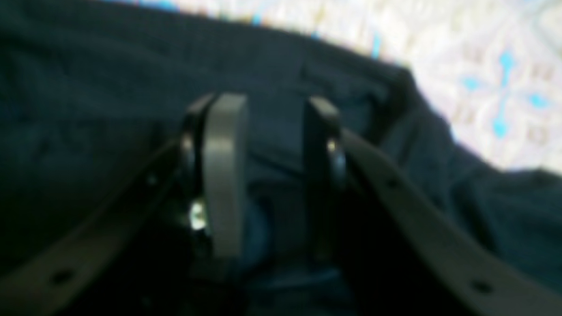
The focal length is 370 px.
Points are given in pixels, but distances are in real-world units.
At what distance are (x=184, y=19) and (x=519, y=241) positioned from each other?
0.223 metres

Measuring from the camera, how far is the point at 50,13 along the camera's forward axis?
0.768 ft

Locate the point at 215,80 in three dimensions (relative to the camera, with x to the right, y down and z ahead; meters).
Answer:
(-0.040, -0.046, 0.222)

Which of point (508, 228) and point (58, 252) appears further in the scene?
point (508, 228)

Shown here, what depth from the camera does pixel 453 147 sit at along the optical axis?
0.690 ft

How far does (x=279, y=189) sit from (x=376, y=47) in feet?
0.385

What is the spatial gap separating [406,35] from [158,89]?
162mm

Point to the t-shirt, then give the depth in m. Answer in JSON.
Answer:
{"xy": [1, 125], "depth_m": 0.193}

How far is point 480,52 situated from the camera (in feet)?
0.795

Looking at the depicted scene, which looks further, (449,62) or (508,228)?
(449,62)

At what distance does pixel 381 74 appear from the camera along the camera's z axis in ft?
0.760

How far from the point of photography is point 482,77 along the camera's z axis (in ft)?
0.775

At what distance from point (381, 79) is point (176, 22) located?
0.445 ft

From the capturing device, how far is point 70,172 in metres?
0.187

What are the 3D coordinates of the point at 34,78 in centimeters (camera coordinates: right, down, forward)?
(-14.5, -4.7, 21.3)

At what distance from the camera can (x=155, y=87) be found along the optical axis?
218mm

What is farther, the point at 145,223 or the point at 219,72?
the point at 219,72

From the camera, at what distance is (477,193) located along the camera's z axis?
18.0 cm
